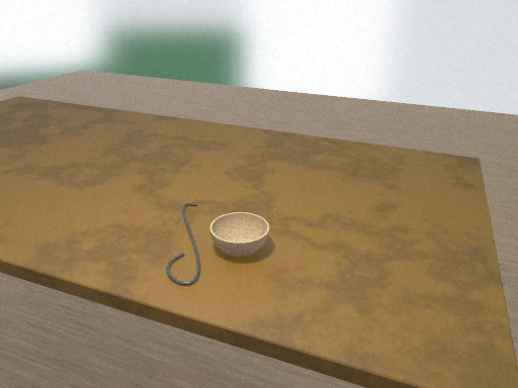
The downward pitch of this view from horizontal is 27 deg.
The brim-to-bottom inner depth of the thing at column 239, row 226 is 3.9 centimeters.
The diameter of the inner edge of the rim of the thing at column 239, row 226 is 9.3 centimeters.
